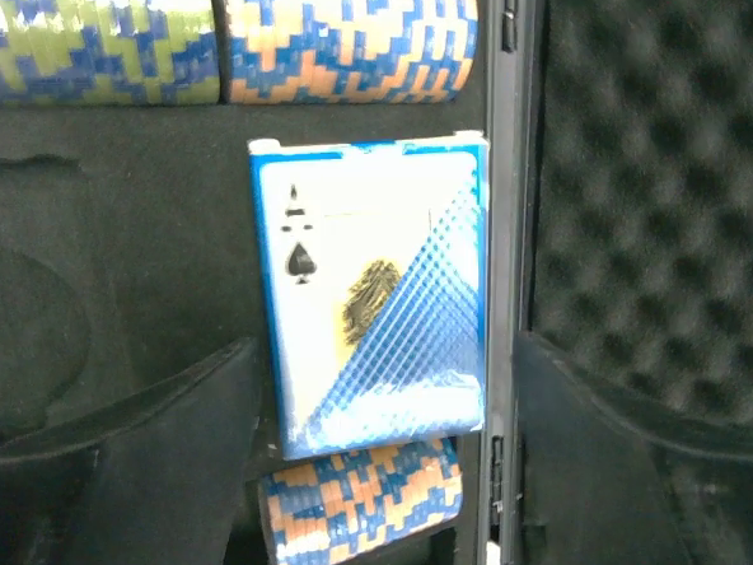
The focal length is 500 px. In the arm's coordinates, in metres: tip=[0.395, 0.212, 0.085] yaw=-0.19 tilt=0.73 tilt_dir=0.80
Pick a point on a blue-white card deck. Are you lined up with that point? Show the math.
Blue-white card deck: at (378, 303)
Where the gripper would land if lowered vertically: (375, 335)
Error right in the image ≈ 0.002 m
Error up in the image ≈ 0.011 m
Image right, in the arm's axes = (cos(yaw), sin(yaw)) = (cos(-0.19), sin(-0.19)) = (0.982, -0.189)
Image up, in the arm's axes = (-sin(yaw), cos(yaw)) = (0.189, 0.982)
Move = error right * image right + error up * image up = 0.002 * (0.982, -0.189) + 0.011 * (0.189, 0.982) = (0.004, 0.010) m
Goal = tip + move = (0.395, 0.212) + (0.004, 0.010) = (0.399, 0.222) m
Length of the move = sqrt(0.004^2 + 0.010^2) = 0.011 m
Lined up (within 0.02 m)? 0.011 < 0.02, so yes
